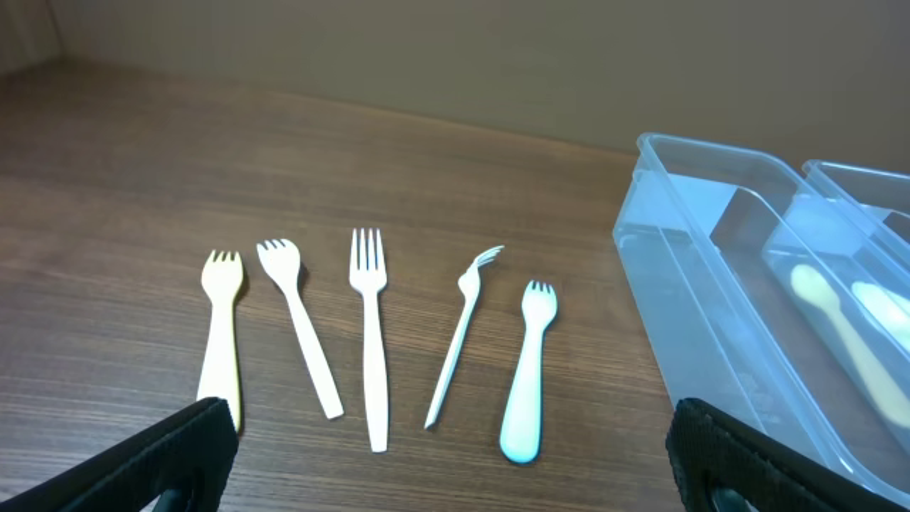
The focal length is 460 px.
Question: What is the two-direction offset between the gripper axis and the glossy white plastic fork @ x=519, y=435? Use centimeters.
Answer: Right: 3.7 cm, then down: 13.2 cm.

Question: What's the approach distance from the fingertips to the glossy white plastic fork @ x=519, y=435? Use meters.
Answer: ~0.118 m.

